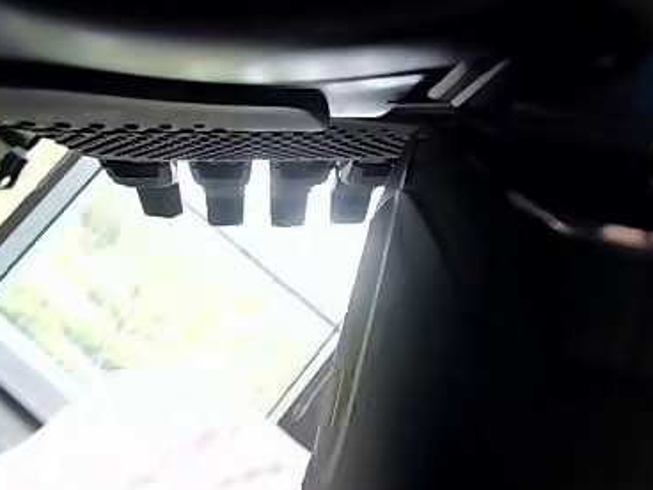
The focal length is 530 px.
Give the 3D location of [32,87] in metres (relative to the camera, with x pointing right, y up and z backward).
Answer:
(-0.034, 0.018, -0.057)

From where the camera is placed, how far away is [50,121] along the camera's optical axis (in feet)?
0.229

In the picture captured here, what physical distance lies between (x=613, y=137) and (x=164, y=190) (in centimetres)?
9.4

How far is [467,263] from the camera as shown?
2.00 inches

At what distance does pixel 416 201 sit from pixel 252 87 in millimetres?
23

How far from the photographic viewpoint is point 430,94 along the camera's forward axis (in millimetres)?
64

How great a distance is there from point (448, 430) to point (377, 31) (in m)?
0.039

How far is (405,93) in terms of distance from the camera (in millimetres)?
64

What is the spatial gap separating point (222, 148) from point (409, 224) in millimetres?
42

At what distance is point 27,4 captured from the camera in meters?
0.047

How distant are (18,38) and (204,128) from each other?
0.092 feet

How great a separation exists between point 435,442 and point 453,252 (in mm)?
18

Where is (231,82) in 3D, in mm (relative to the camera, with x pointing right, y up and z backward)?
(-11, 19, -60)

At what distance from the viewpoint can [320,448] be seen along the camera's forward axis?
78 millimetres

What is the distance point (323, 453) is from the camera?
0.072m

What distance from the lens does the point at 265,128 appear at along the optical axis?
0.075m

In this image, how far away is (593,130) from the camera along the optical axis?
5.3 centimetres

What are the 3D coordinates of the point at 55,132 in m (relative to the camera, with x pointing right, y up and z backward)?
(-0.041, 0.017, -0.076)
